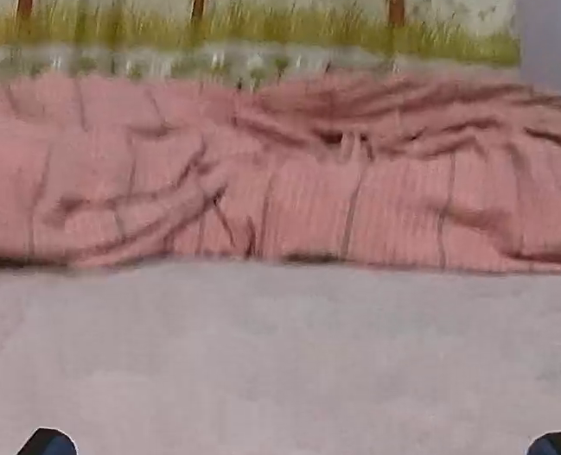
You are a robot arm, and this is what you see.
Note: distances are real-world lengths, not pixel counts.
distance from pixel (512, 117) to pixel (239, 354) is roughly 66.9 cm
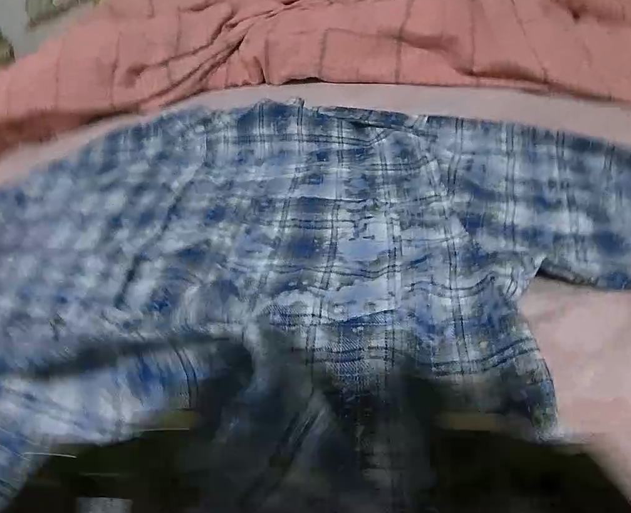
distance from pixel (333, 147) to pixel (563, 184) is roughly 23.1 cm
